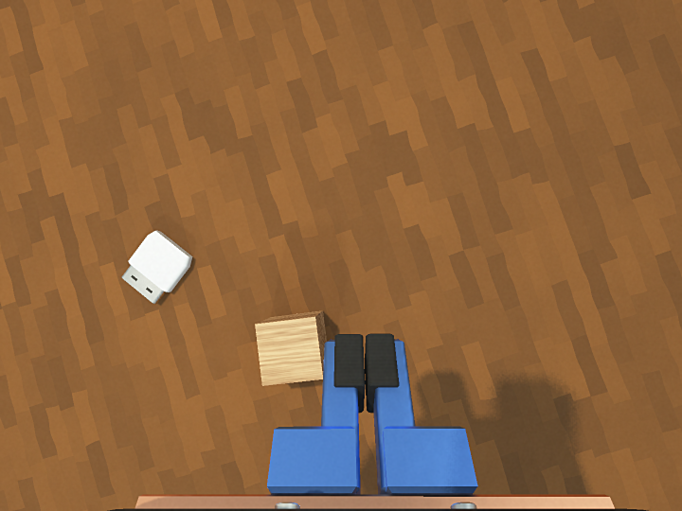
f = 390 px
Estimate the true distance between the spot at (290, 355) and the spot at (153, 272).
11.3 centimetres.
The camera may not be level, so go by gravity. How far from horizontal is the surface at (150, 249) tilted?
0°.
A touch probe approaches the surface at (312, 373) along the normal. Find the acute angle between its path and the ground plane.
90°.
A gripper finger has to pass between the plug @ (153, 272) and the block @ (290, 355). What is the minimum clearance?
6.5 centimetres.
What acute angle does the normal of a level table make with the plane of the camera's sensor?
85°.
